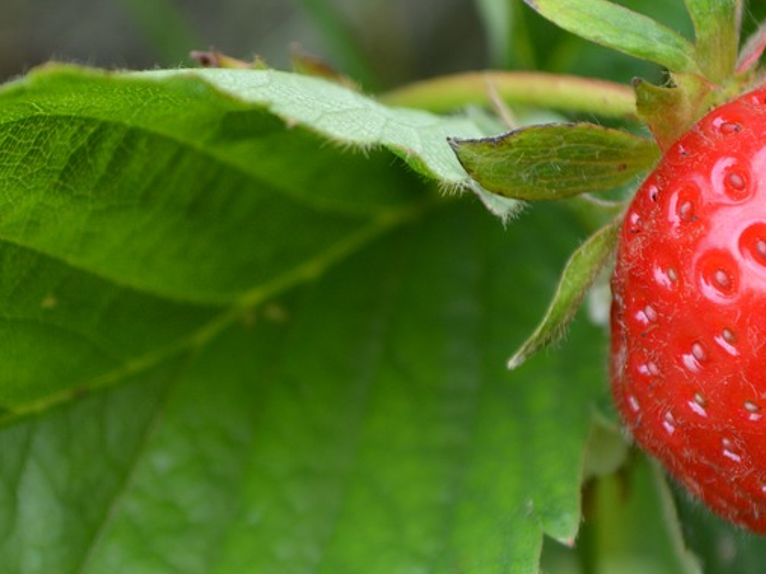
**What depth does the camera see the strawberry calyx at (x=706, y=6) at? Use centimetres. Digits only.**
11.1

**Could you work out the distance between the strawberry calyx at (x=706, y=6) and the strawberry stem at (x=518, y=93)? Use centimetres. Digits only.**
1.8

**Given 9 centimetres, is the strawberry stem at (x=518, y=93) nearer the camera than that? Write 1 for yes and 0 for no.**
0

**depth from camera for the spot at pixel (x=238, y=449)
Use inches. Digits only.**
5.1

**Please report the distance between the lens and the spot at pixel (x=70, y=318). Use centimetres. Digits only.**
12.4

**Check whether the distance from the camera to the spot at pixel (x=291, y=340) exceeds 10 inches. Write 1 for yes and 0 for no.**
0

